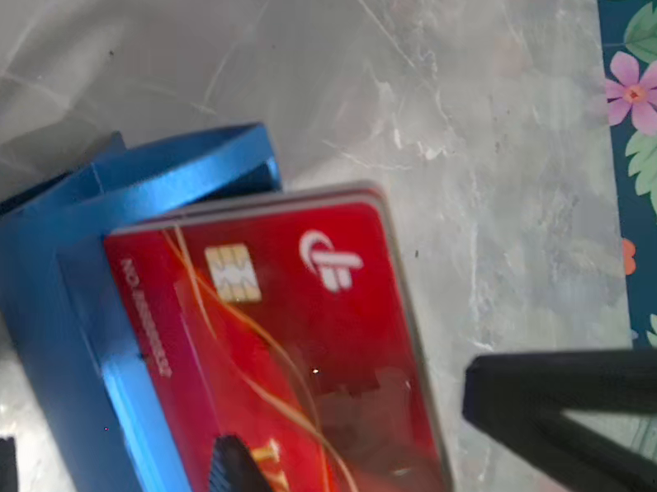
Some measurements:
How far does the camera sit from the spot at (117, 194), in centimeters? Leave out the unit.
8.8
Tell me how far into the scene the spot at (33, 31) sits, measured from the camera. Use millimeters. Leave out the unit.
102
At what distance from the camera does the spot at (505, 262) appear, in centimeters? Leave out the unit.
32.6
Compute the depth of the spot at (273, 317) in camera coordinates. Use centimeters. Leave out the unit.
10.6
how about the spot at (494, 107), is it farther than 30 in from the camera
No
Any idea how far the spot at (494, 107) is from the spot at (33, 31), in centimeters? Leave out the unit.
25.2
